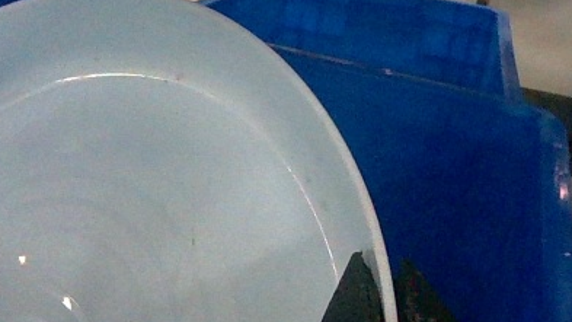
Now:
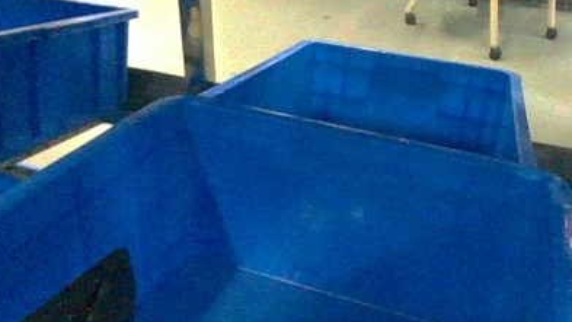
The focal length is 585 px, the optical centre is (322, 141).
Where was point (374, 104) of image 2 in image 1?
[352, 41]
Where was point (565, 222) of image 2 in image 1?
[555, 162]
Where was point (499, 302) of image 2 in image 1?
[477, 252]
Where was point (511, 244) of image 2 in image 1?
[493, 188]
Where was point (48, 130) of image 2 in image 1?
out of view
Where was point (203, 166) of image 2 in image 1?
hidden
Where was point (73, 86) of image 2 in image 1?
hidden
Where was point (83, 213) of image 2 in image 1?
out of view
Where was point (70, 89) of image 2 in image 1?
hidden
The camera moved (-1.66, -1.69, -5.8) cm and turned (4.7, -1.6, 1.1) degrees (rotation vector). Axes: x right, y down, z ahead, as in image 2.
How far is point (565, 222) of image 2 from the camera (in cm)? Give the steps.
In image 1: (555, 162)
Lens distortion: small
Without the rotation = (555, 162) rotated by (-4.7, 1.6, -1.1) degrees = (576, 206)
Disparity in y = 206 - 222 = -16 px
Pixels from centre = 206 - 141 = 65 px
Depth = (focal length · move down - pixels from centre · move ahead) / disparity = (585 · (-1.69) - 65 · (-5.8)) / (-16) = (-988.65 - (-377)) / (-16) = -611.65 / (-16) = 38.2 cm
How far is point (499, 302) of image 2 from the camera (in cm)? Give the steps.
In image 1: (477, 252)
Lens distortion: small
Without the rotation = (477, 252) rotated by (-4.7, 1.6, -1.1) degrees = (500, 300)
Disparity in y = 300 - 302 = -2 px, too small to triangulate
Depth ≈ 46.5 cm
